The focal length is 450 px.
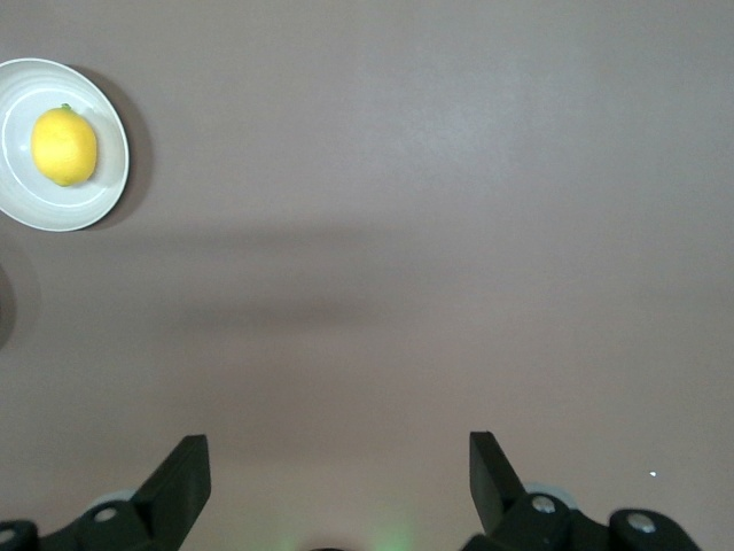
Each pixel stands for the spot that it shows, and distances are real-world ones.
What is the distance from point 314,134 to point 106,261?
31.9cm

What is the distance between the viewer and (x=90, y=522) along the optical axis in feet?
0.326

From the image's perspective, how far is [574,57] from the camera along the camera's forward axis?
0.509 metres

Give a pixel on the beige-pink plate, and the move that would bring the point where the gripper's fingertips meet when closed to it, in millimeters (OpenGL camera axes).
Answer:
(22, 201), offset (-423, 154, -385)

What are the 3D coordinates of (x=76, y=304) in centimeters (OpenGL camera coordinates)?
(-39.4, -3.7, -59.0)

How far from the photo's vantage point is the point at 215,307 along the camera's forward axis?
1.921 ft

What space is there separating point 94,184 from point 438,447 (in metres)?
0.566

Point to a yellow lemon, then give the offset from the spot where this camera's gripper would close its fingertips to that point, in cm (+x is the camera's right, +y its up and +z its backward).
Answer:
(63, 145), offset (-32.3, 20.4, -31.5)

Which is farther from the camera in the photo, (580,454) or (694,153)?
(580,454)

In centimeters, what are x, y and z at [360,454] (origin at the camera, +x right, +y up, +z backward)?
(-1.3, -24.9, -62.4)

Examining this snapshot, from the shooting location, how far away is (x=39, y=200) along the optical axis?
0.552 metres

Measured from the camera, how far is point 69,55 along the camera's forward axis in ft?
1.718

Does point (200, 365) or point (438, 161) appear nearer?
point (438, 161)

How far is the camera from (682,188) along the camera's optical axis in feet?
1.763

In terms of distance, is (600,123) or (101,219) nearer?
(600,123)

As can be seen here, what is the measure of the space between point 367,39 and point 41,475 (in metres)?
0.756

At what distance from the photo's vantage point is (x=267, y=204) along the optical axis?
21.86 inches

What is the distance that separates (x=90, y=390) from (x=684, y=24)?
878 millimetres

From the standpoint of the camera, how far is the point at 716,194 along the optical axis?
538 mm
